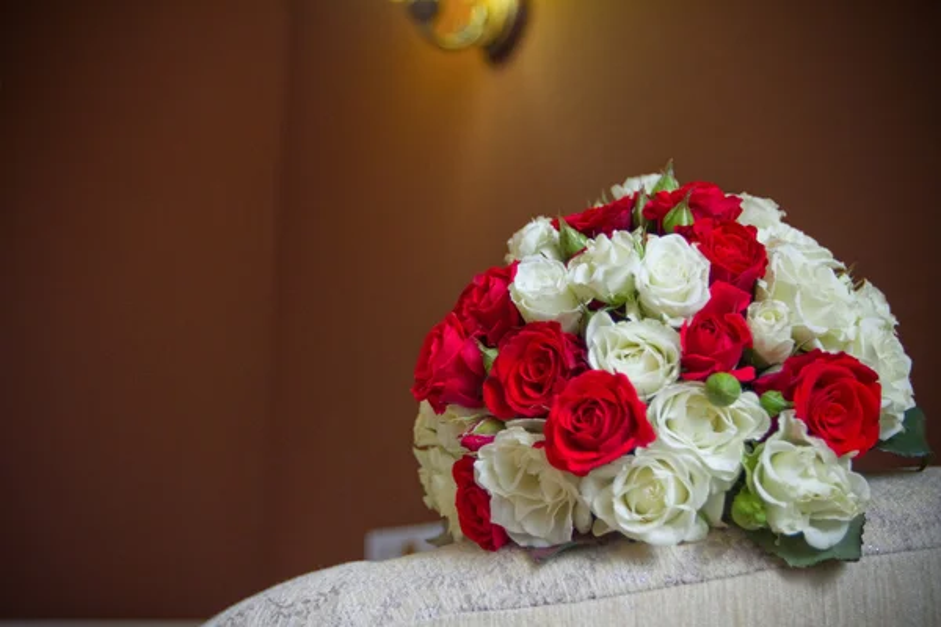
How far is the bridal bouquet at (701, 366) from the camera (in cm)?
60.9
